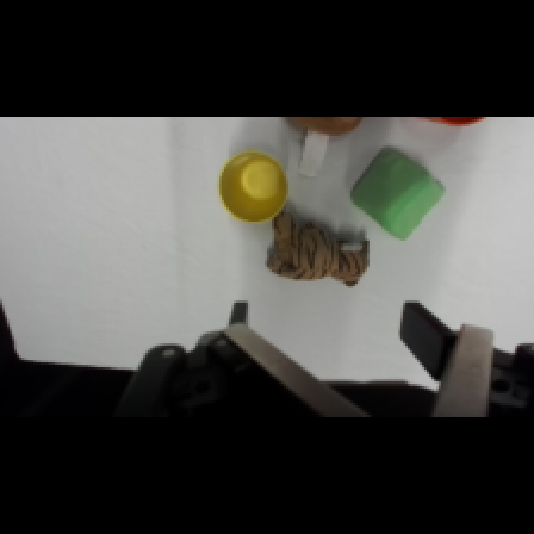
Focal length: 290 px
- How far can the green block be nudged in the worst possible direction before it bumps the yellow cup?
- 8.3 centimeters
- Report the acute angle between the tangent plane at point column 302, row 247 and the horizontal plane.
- 43 deg
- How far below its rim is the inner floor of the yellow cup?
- 7.0 centimeters
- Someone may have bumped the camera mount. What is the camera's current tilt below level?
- 68 deg
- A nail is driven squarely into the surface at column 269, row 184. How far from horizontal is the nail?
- 84 deg
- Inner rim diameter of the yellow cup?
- 7.3 centimeters
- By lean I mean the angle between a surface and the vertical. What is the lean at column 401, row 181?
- 54 deg
